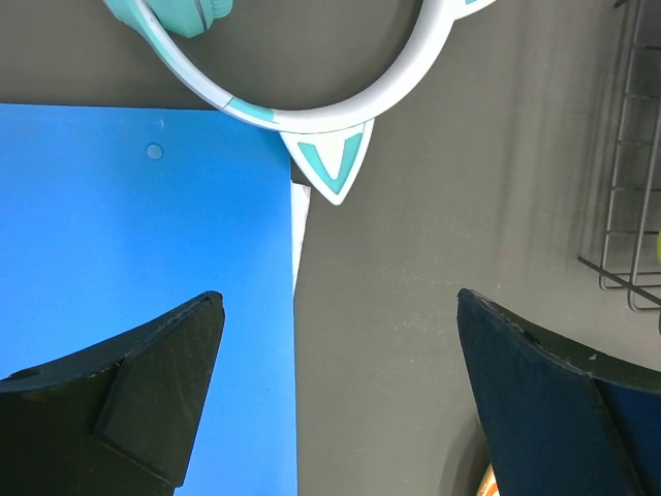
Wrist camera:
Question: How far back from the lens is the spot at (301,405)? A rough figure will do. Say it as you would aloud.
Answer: twenty-eight centimetres

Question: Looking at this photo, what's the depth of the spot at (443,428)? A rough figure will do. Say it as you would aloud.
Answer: thirty centimetres

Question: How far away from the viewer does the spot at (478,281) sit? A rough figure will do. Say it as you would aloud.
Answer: twenty-nine centimetres

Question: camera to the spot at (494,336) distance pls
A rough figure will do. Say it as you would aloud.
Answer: eleven centimetres

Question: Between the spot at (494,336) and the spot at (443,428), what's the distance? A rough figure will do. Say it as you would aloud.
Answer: twenty-three centimetres

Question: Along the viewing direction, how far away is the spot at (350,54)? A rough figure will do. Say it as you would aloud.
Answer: twenty-four centimetres

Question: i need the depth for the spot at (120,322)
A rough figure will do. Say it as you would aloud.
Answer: twenty-three centimetres

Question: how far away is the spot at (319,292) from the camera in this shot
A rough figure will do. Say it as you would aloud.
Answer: twenty-six centimetres

